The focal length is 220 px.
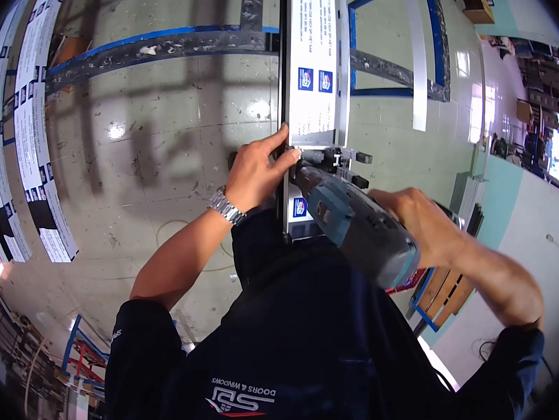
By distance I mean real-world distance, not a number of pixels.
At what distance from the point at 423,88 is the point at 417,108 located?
0.214 ft

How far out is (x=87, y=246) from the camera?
3.389 ft

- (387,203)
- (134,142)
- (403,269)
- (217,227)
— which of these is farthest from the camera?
(134,142)

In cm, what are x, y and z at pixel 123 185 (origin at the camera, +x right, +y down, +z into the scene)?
(-94.6, -13.8, 104.8)

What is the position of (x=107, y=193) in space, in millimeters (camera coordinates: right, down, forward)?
(-1076, -91, 1014)

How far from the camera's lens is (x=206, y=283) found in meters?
1.539

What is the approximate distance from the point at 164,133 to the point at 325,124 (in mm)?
990

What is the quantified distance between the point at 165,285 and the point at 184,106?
3.346ft

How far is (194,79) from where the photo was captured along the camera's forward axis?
0.912 metres

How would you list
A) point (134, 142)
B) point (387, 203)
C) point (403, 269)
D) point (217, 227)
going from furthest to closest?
point (134, 142) > point (217, 227) > point (387, 203) > point (403, 269)

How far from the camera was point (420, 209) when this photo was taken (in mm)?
189

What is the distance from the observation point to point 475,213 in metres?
1.561

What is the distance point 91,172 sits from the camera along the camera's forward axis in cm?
92.1

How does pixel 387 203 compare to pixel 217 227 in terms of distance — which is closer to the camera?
pixel 387 203

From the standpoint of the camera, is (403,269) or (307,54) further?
(307,54)

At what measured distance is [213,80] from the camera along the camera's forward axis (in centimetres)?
94.5

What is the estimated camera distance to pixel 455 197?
2.010 metres

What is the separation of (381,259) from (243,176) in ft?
0.674

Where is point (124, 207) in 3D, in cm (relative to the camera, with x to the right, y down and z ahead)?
(-98.8, -0.4, 110.3)

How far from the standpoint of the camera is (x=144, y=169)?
3.441 ft

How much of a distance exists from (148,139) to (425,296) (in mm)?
3524

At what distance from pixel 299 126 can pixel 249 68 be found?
872 millimetres

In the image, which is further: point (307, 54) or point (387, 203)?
point (307, 54)
